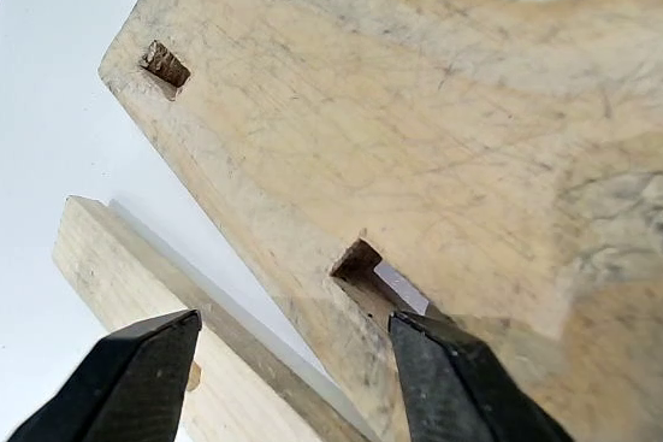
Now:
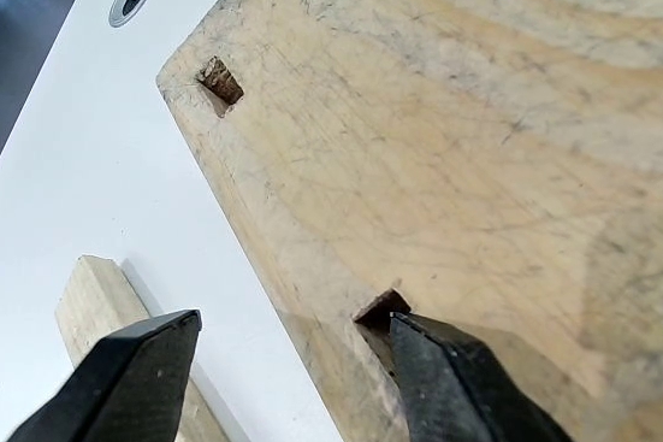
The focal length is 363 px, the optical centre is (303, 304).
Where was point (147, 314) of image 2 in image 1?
[145, 243]
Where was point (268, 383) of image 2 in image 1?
hidden
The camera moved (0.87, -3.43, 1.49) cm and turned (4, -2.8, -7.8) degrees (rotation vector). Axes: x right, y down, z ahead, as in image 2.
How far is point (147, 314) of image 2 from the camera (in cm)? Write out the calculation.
Match in image 1: (145, 243)
Lens distortion: small
With the camera's turn undone = (145, 243) rotated by (-4, 2.8, 7.8) degrees = (175, 251)
Shift in y = 251 - 314 = -63 px
Pixels from centre = 251 - 304 = -53 px
Depth = (focal length · move down - pixels from centre · move ahead) / shift = (363 · (-3.43) - (-53) · 1.49) / (-63) = (-1245.09 - (-78.97)) / (-63) = -1166.12 / (-63) = 18.5 cm
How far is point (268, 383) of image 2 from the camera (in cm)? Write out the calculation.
Match in image 1: hidden, so can't triangulate
Depth by eye ≈ 14.3 cm
